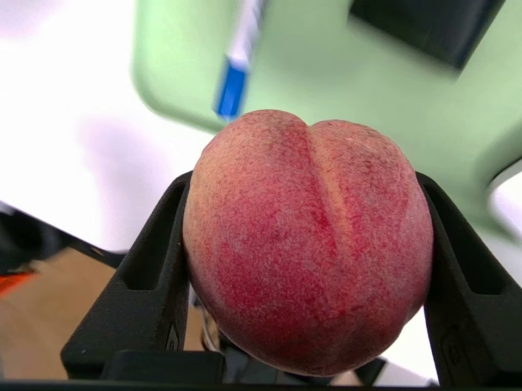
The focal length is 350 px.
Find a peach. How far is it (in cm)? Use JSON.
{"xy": [306, 238], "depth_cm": 7.3}
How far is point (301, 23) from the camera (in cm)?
22.4
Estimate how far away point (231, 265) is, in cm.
7.6
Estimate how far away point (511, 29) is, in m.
0.189
